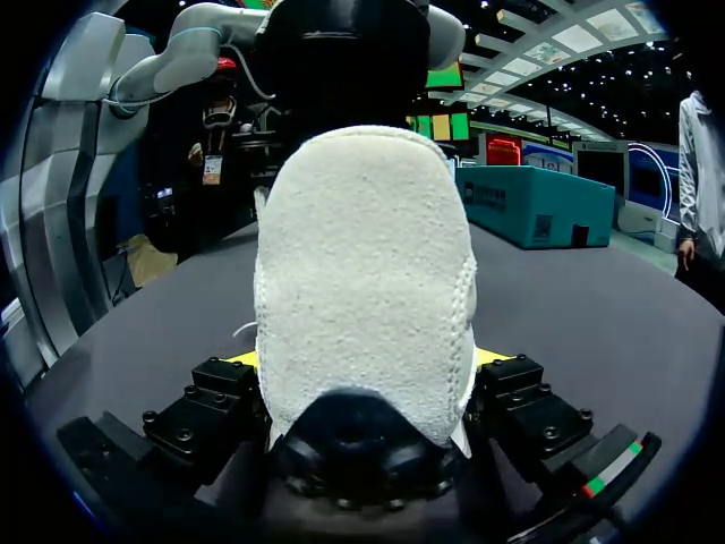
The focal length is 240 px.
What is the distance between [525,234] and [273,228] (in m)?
0.403

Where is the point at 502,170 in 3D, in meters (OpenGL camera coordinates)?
(0.257, 0.172, -0.384)

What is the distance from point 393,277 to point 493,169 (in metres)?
0.479

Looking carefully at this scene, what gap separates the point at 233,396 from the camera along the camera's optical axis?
6.1 cm

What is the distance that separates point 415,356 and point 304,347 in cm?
2.8

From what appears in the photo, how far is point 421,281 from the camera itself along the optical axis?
57 mm

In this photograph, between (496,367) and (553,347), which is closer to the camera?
(496,367)

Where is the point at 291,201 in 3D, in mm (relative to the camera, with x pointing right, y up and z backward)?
(-20, 16, -61)

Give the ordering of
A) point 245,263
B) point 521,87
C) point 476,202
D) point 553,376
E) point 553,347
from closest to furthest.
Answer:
1. point 553,376
2. point 553,347
3. point 245,263
4. point 476,202
5. point 521,87

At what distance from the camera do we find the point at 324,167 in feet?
0.200

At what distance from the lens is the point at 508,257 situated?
0.315 m

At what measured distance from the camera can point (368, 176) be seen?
0.060m

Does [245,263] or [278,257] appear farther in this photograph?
[245,263]

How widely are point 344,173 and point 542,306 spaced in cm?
22.5

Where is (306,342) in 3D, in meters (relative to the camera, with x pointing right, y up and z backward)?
(-0.015, -0.021, -0.057)

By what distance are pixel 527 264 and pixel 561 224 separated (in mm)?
149

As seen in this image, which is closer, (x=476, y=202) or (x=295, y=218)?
(x=295, y=218)

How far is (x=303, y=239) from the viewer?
0.060m

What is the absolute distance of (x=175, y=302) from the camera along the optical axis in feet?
0.708

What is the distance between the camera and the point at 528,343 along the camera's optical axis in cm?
14.2

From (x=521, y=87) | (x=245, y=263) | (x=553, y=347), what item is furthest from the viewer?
(x=521, y=87)

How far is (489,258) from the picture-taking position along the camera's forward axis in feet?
1.035

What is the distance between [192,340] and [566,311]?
0.343m
